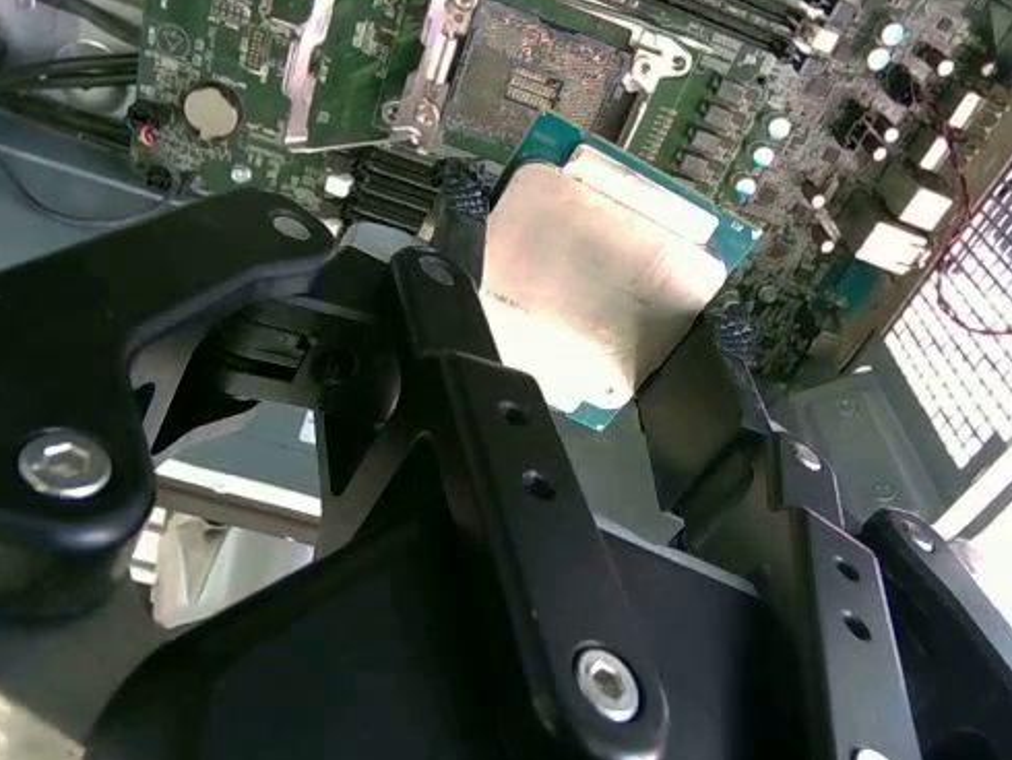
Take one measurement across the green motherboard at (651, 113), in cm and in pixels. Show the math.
Physical size ≈ 32.2 cm
Opposite edges: (139, 113), (998, 113)
Apparent size = 998 - 139 = 859 px
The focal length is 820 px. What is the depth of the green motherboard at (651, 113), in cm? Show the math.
Distance from the camera = focal length * physical size / apparent size = 820 * 32.2 / 859 = 30.7 cm
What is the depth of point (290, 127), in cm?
26.6
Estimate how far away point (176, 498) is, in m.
0.226
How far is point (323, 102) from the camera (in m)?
0.315
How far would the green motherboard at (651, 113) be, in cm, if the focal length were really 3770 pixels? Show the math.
Distance from the camera = focal length * physical size / apparent size = 3770 * 32.2 / 859 = 141.3 cm
